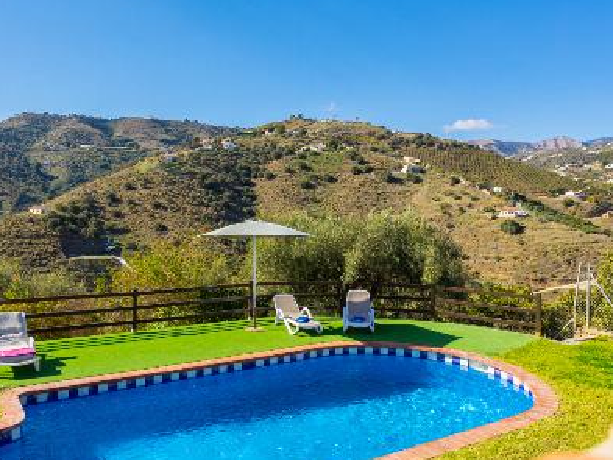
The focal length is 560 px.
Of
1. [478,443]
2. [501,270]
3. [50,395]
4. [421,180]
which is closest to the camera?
[478,443]

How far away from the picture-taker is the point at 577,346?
11588mm

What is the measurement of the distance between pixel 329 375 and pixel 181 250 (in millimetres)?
9764

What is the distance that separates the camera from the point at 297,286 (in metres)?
15.4

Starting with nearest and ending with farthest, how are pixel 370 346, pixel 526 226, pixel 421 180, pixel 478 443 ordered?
pixel 478 443 → pixel 370 346 → pixel 526 226 → pixel 421 180

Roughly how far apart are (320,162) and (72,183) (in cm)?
3463

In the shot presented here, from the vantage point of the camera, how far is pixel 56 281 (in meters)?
24.1

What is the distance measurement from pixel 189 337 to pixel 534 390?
6402 millimetres

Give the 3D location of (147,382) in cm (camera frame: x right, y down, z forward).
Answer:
(-257, 247, 885)

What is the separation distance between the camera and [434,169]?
169 ft

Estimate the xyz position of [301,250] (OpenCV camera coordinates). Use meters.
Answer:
(-0.18, 0.58, 16.22)

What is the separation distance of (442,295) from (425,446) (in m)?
9.36

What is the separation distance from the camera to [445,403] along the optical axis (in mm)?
9521

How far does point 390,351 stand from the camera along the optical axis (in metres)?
11.4

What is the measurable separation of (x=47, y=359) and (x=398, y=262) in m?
10.2

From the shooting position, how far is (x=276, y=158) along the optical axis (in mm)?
52808

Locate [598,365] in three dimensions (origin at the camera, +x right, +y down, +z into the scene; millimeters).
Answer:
(4798, 2256, 10166)

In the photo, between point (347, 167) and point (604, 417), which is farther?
point (347, 167)

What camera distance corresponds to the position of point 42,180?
6839 cm

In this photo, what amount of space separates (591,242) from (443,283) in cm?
2392

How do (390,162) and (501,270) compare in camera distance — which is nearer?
(501,270)

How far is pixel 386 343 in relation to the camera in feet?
38.0

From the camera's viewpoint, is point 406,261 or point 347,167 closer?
point 406,261
